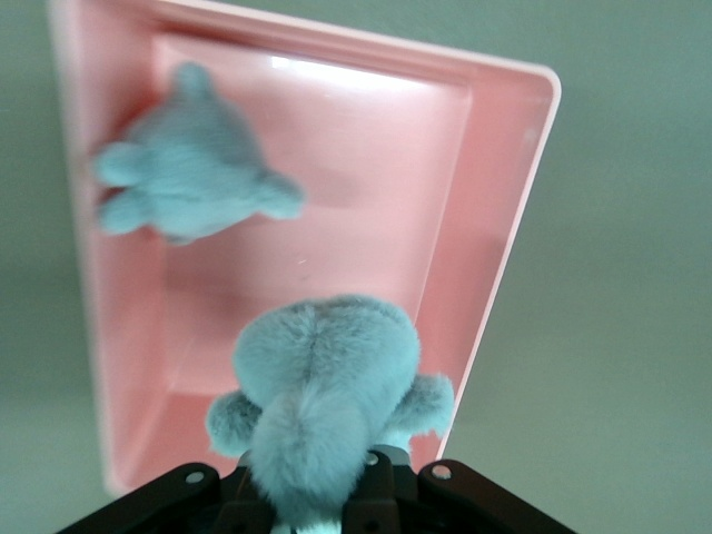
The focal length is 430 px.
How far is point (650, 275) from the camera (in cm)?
39.4
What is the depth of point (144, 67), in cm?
26.8
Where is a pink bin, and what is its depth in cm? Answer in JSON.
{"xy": [412, 141], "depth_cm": 31.8}
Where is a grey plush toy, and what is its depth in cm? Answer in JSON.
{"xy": [332, 384], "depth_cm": 13.0}
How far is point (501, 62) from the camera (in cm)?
21.3
